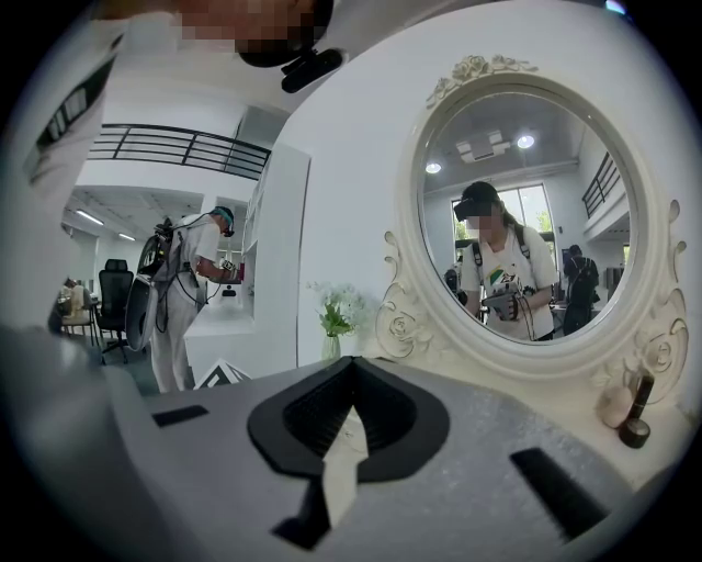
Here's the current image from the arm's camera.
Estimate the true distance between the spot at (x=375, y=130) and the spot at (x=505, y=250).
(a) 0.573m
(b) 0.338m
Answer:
(a) 0.573m
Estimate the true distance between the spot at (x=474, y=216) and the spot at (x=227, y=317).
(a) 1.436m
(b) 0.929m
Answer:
(a) 1.436m
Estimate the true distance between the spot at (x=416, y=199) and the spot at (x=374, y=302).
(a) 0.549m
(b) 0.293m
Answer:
(b) 0.293m
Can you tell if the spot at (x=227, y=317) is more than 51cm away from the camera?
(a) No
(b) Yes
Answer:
(b) Yes
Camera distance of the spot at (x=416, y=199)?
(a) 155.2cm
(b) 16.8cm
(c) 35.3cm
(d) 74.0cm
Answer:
(c) 35.3cm
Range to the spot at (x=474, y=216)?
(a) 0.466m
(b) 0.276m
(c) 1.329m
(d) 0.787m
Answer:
(b) 0.276m
